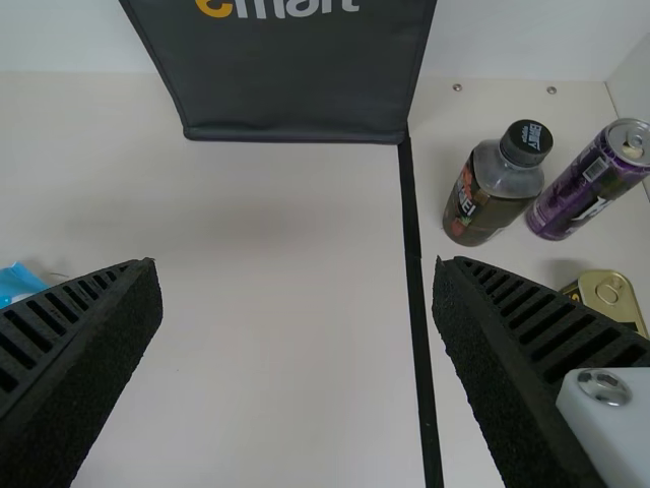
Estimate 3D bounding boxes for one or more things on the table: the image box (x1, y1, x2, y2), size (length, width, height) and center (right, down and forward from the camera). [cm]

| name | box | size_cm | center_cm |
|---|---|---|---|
| dark plastic bottle | [443, 120, 554, 246] | [6.7, 5.1, 16.8] | [16.8, -4.9, 41.4] |

